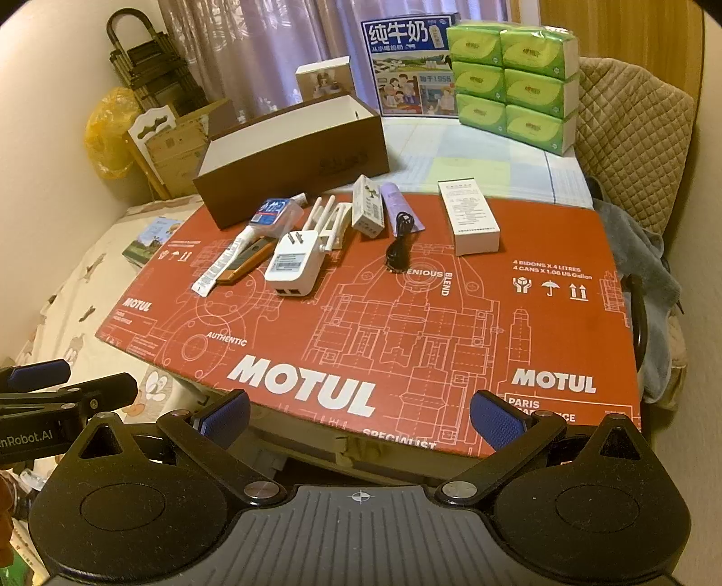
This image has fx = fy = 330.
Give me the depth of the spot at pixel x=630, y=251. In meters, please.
0.580 meters
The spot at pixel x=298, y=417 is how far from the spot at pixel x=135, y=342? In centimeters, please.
31.3 centimeters
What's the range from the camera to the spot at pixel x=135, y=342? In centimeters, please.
43.8 centimeters
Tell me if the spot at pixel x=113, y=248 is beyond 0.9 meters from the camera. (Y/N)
Y
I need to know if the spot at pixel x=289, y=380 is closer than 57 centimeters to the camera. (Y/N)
Y
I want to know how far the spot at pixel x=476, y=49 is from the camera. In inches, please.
19.4 inches
